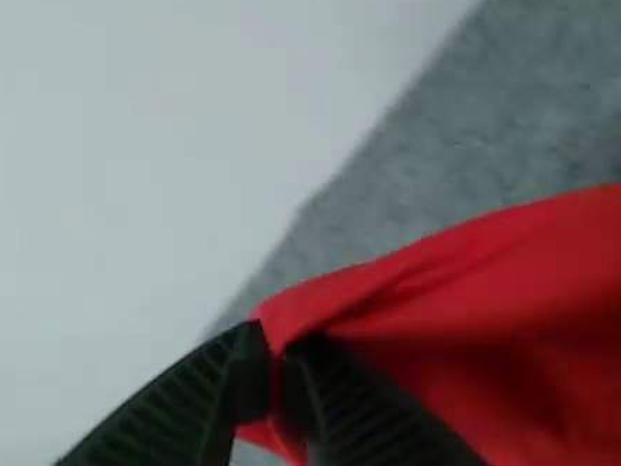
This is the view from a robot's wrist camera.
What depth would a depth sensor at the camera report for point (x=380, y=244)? 19.7 in
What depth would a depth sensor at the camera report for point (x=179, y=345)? 23.6 in
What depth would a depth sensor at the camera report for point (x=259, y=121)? 19.5 in
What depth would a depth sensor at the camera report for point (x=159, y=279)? 21.4 in
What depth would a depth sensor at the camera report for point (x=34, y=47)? 16.0 in
